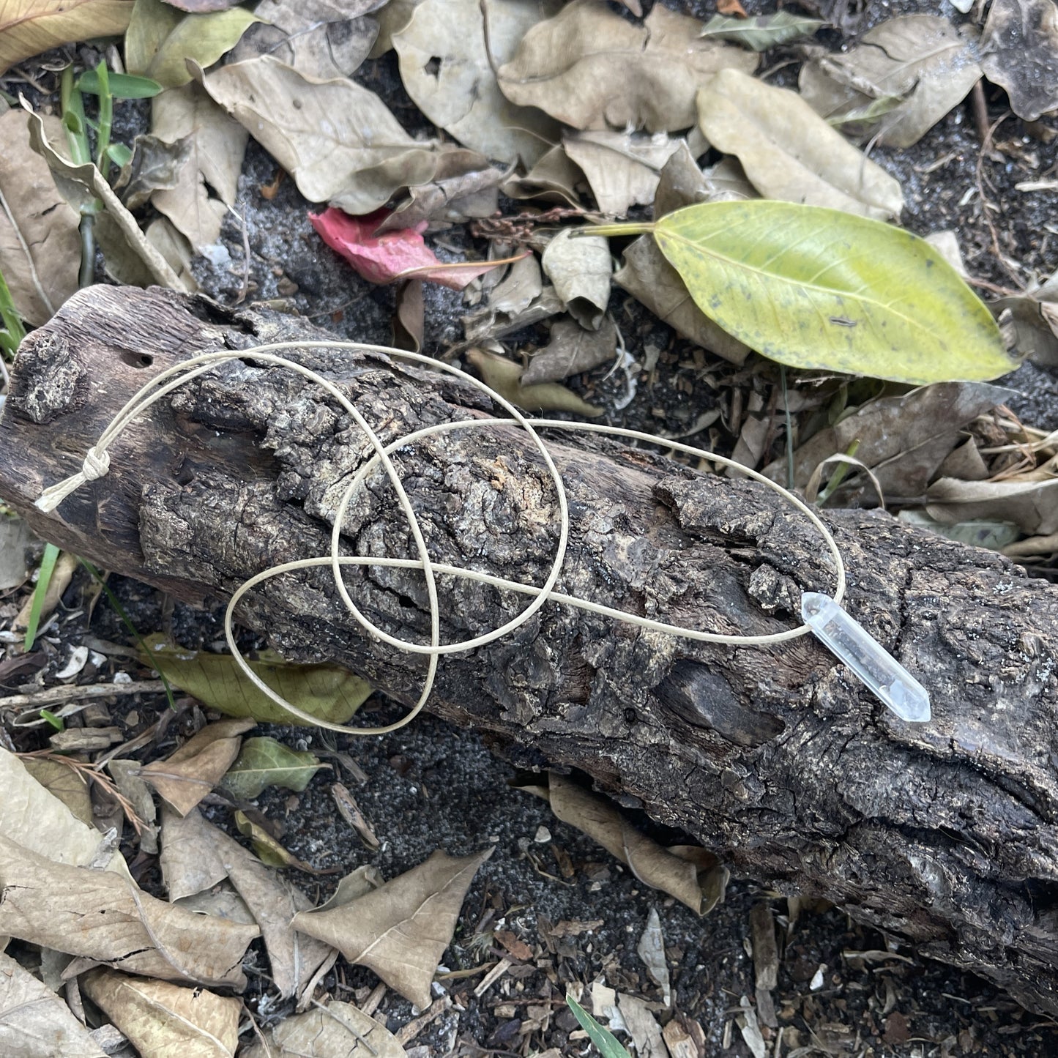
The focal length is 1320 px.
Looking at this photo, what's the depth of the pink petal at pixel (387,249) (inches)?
approximately 15.2 inches

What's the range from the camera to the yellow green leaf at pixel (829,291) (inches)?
approximately 14.8 inches

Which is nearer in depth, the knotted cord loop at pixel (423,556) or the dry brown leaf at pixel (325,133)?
the knotted cord loop

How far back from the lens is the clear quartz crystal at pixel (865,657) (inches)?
approximately 11.7 inches

